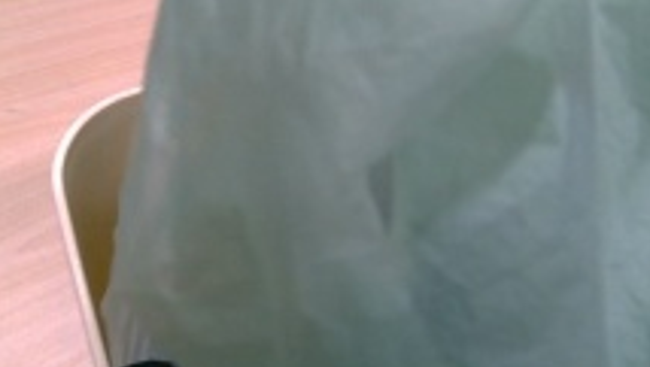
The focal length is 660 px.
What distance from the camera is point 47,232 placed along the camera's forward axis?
0.982ft

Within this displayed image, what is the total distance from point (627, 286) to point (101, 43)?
1.154ft

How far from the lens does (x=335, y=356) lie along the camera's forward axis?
2.45 inches

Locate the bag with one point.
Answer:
(481, 159)

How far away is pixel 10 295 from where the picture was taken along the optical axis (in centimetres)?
28.0

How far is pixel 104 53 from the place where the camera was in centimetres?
36.5

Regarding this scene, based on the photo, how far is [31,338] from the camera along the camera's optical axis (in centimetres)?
27.3

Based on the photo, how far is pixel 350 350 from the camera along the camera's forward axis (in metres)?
0.062

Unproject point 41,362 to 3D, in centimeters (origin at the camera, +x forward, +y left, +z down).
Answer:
(26.8, 10.8, 6.8)

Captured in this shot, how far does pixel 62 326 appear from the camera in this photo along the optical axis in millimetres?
277

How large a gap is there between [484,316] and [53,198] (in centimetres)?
28.4

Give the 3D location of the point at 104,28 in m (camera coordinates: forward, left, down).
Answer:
(0.375, 0.121, -0.087)

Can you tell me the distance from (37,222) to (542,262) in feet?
0.926

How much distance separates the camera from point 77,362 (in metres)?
0.270
